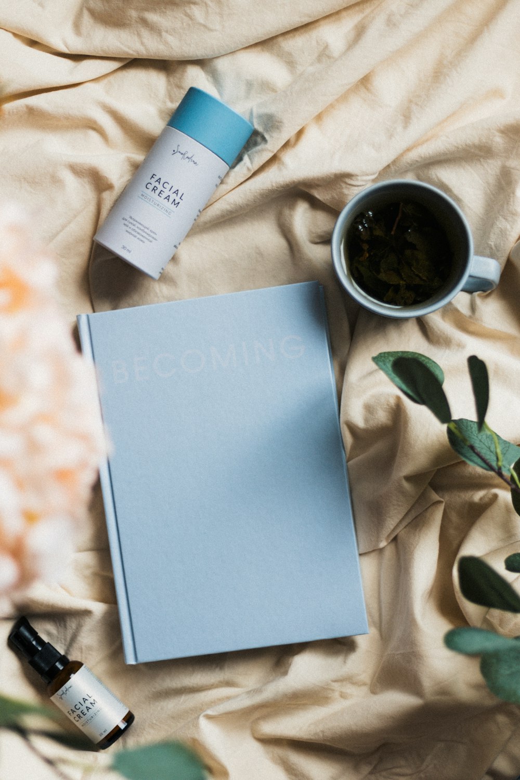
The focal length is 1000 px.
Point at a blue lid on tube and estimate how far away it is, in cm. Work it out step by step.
Location: (211, 124)
Opposite edges: (180, 102), (243, 146)
Apparent span = sqrt((243 - 180)^2 + (146 - 102)^2) = 77 px
Actual span: about 5.1 cm
Depth = focal length * actual span / apparent span = 1000 * 5.1 / 77 = 66.2 cm
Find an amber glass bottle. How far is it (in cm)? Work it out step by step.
Location: (73, 688)
Opposite edges: (14, 625), (120, 735)
Apparent span = sqrt((120 - 14)^2 + (735 - 625)^2) = 153 px
Actual span: about 10.4 cm
Depth = focal length * actual span / apparent span = 1000 * 10.4 / 153 = 68.0 cm
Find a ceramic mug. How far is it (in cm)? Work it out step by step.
Location: (452, 227)
Opposite edges: (338, 216), (499, 278)
Apparent span = sqrt((499 - 338)^2 + (278 - 216)^2) = 173 px
Actual span: about 11.3 cm
Depth = focal length * actual span / apparent span = 1000 * 11.3 / 173 = 65.3 cm
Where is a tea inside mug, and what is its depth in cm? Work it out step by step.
Location: (398, 252)
Opposite edges: (351, 222), (444, 283)
Apparent span = sqrt((444 - 351)^2 + (283 - 222)^2) = 111 px
Actual span: about 7.5 cm
Depth = focal length * actual span / apparent span = 1000 * 7.5 / 111 = 67.6 cm
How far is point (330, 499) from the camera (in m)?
0.69
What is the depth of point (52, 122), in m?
0.71
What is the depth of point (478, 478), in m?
0.69
